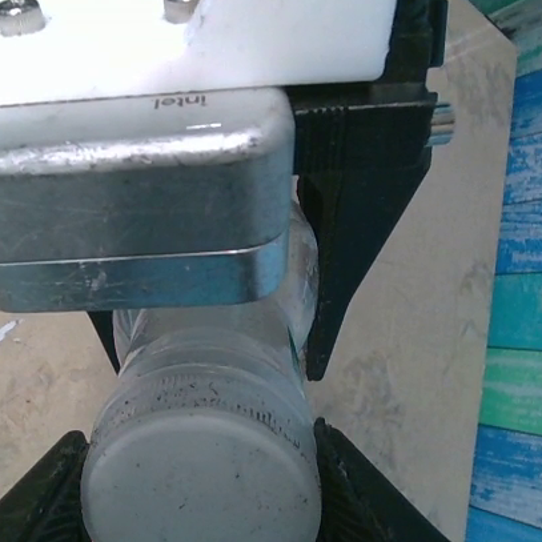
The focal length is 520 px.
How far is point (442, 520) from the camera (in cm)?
56.6
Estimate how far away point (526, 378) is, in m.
0.600
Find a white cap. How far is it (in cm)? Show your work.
Pixel: (203, 501)
Endpoints: (83, 504), (320, 504)
Apparent size = 320 − 83 = 237 px
Real size ≈ 3.7 cm
Distance from the camera = focal length × real size / apparent size = 520 × 3.7 / 237 = 8.1 cm
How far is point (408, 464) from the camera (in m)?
0.542
